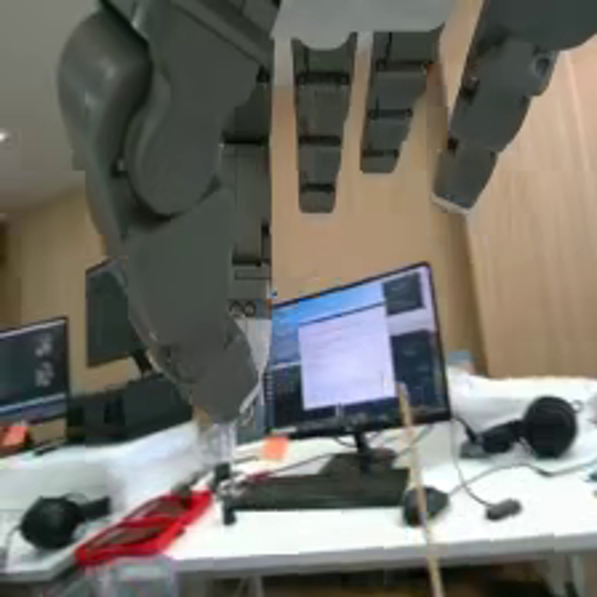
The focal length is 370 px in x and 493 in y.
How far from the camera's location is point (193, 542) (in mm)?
793

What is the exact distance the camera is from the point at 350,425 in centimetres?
102.7

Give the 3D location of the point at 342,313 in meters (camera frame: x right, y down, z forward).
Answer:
(0.119, 0.036, 1.091)

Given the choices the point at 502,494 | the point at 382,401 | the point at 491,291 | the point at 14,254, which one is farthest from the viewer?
the point at 14,254

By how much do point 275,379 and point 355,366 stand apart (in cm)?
26.1

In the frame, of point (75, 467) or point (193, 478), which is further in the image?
point (193, 478)

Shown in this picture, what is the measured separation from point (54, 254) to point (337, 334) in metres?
3.792

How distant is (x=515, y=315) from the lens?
2.287m

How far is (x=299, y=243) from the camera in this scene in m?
3.002

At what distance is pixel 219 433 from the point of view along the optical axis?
4.024 ft

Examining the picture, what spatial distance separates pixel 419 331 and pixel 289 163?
2.314 metres

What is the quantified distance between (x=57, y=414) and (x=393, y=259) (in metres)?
2.205

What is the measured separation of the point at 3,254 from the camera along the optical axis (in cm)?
393.6

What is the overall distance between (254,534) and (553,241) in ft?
7.585

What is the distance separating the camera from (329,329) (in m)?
1.100

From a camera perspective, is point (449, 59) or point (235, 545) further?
point (449, 59)

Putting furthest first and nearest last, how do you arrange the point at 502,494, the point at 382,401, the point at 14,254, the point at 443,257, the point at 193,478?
the point at 14,254
the point at 443,257
the point at 193,478
the point at 382,401
the point at 502,494

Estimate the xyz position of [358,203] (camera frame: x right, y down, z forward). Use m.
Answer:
(0.441, -0.553, 2.873)

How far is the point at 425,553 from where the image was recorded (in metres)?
0.610

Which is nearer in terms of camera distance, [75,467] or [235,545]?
[235,545]

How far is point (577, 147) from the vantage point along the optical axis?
225.3 cm

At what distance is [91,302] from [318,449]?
41.63 inches

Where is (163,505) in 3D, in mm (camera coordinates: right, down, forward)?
(-380, 430, 995)
